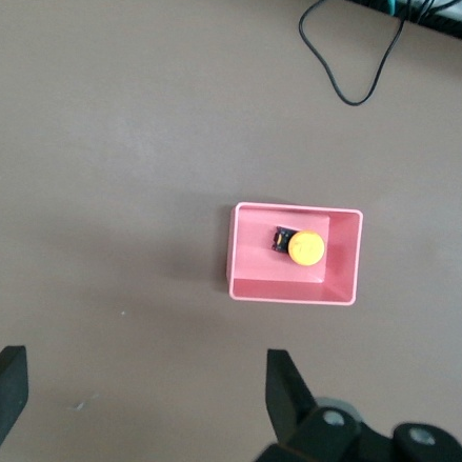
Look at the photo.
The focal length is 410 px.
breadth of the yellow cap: 39 millimeters
